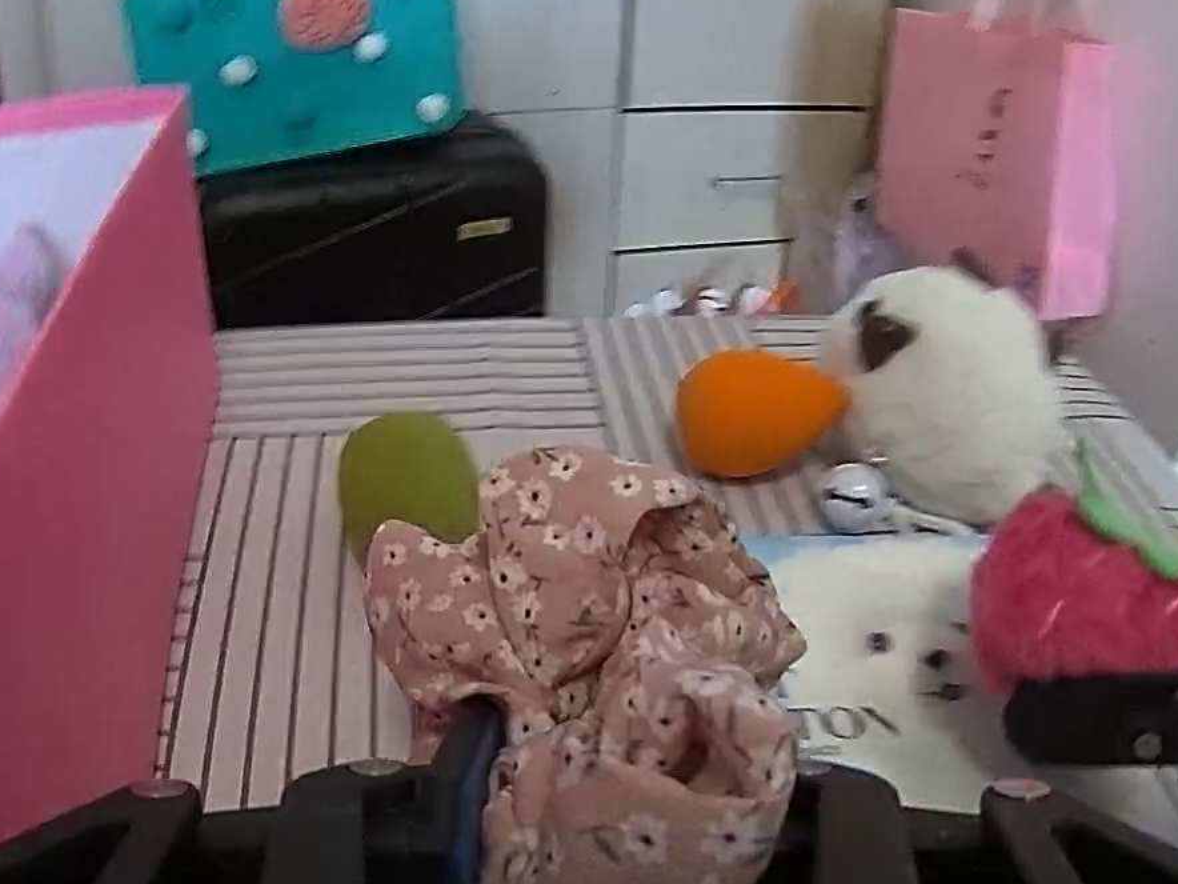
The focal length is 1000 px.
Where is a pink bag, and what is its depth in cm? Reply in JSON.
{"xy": [993, 135], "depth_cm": 82.5}
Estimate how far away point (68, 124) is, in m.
0.266
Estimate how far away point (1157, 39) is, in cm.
66.8
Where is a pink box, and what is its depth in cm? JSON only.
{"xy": [16, 683], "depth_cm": 13.5}
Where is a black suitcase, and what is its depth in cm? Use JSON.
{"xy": [424, 226], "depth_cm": 85.7}
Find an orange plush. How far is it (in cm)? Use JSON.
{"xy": [757, 412], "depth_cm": 29.0}
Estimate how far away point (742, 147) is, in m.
1.139
